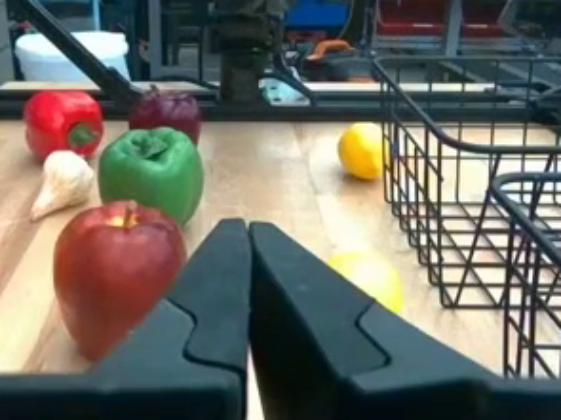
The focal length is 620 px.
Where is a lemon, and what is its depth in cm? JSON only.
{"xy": [362, 139], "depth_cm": 57.8}
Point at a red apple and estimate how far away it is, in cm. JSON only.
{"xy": [120, 248], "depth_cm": 32.3}
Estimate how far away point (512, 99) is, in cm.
76.8
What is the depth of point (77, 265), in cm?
32.4
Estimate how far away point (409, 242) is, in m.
0.482
